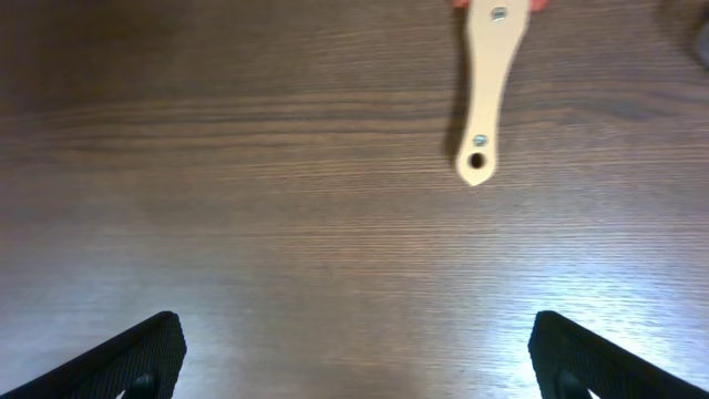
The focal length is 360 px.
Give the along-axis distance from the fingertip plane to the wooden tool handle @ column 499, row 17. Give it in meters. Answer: ~0.171m
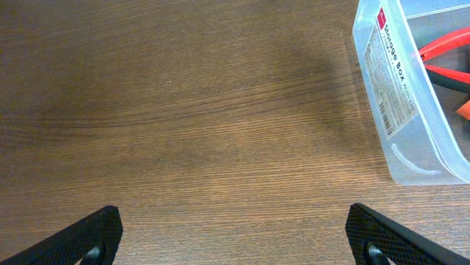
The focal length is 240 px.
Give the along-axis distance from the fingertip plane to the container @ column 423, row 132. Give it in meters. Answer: ~0.040m
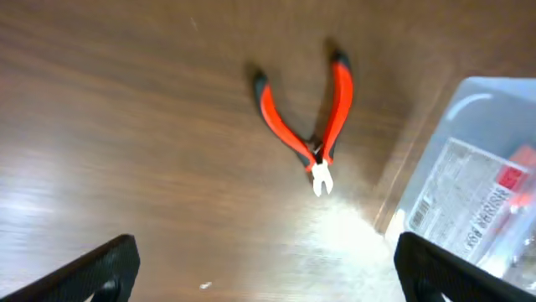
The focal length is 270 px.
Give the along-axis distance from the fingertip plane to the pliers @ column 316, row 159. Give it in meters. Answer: ~0.118m
